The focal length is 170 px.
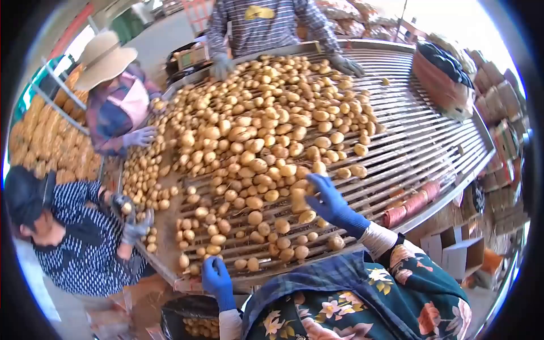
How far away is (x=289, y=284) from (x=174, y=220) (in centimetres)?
51.1

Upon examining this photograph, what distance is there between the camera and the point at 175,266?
0.502 m

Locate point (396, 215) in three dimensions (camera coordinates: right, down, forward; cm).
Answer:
(38.2, 12.3, 40.8)

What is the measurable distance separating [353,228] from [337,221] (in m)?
0.042

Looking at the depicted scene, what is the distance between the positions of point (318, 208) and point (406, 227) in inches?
12.20

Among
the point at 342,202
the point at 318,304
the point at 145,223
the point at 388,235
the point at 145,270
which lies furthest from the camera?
the point at 145,270

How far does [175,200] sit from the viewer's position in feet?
1.886

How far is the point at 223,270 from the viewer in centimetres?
41.6

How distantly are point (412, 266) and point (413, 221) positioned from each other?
0.309 meters

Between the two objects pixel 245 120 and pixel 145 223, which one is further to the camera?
pixel 245 120

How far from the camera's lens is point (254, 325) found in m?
0.186

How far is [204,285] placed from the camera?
0.396 m

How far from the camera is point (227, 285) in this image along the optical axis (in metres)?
0.395

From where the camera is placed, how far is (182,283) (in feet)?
1.445

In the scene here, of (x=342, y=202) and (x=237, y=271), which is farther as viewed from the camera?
(x=237, y=271)

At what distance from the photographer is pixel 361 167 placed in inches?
19.57

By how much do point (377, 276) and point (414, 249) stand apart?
0.514 feet

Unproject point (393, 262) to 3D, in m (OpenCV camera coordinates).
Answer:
(0.223, 0.158, 0.222)

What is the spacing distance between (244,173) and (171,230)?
0.364m

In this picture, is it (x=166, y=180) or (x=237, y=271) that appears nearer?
(x=237, y=271)

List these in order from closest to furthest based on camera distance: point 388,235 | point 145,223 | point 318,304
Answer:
1. point 318,304
2. point 388,235
3. point 145,223

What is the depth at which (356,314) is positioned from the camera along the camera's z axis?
131mm

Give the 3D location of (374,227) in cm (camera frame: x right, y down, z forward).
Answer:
(23.2, 11.7, 32.1)
